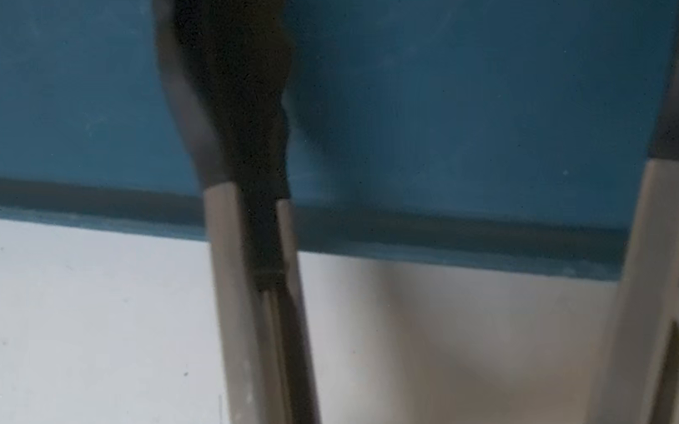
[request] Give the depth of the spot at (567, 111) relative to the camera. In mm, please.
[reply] 105 millimetres
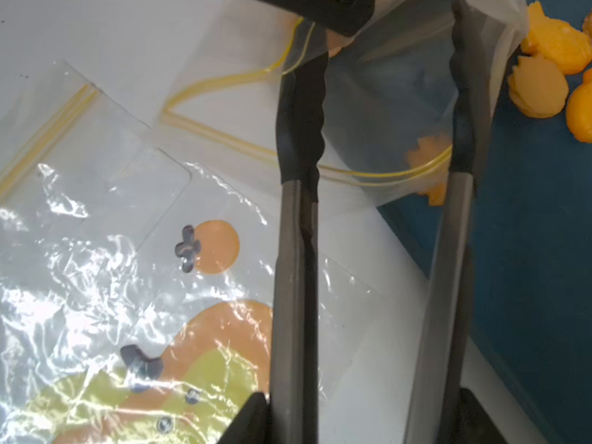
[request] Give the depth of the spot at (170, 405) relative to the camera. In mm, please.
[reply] 209 millimetres
